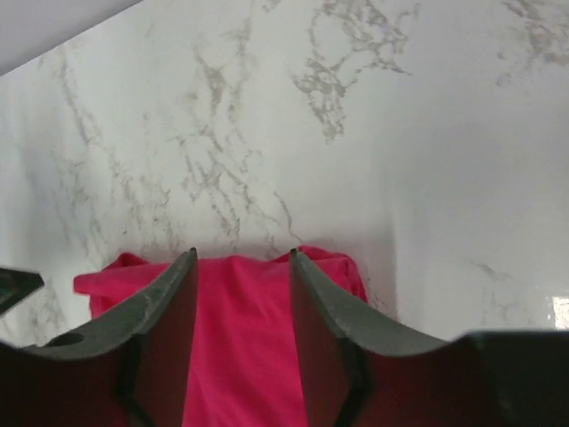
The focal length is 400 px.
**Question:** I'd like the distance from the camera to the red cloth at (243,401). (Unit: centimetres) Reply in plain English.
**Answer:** It's about 24.4cm away.

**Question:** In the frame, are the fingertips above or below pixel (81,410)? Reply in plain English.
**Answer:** In the frame, the fingertips are above pixel (81,410).

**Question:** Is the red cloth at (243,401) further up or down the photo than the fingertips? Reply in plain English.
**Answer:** The red cloth at (243,401) is further down in the photo.

